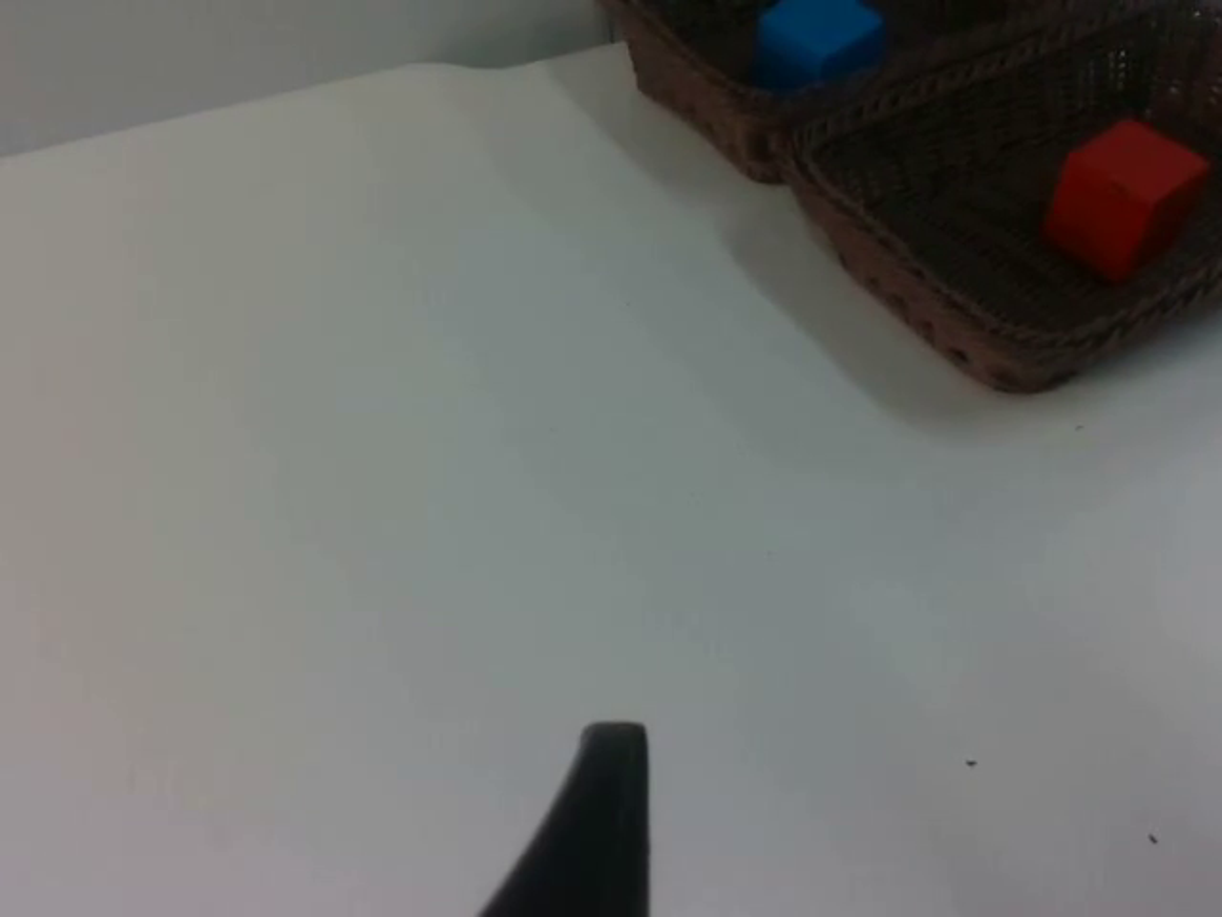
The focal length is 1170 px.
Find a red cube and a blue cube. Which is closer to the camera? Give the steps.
Red cube: at (1123, 190), depth: about 54.6 cm
Blue cube: at (821, 39), depth: about 63.1 cm
Depths: 54.6 < 63.1
Closer to the camera: red cube
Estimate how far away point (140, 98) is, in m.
0.700
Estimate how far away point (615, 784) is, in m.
0.099
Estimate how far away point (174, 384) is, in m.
0.568
